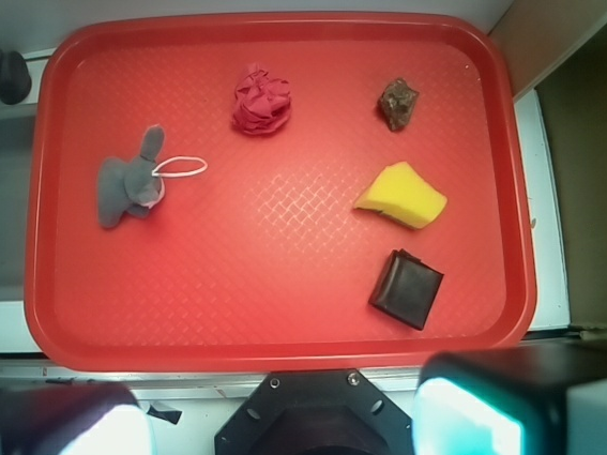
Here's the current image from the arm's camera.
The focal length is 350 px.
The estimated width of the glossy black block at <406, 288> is 0.045 meters.
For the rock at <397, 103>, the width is 0.031 meters.
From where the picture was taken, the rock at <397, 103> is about 0.292 meters away.
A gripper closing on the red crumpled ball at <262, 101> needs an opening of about 0.045 meters.
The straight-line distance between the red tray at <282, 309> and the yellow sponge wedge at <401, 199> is 0.128 meters.
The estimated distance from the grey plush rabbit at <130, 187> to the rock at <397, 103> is 0.227 meters.
